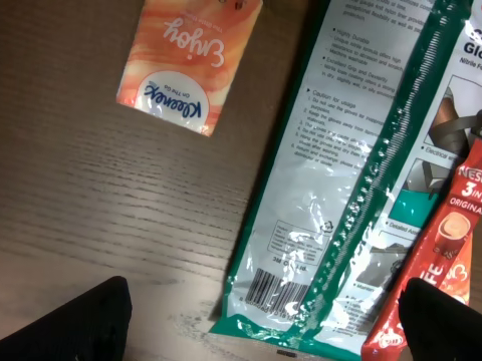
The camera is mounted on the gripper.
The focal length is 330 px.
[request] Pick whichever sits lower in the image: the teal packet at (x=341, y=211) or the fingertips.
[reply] the fingertips
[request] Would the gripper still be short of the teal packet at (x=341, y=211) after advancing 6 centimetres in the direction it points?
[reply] yes
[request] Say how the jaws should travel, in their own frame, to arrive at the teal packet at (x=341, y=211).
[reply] 4.9 centimetres right, 3.1 centimetres down, 9.8 centimetres forward
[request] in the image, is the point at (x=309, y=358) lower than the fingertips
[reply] yes
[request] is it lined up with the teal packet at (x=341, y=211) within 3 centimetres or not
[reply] no
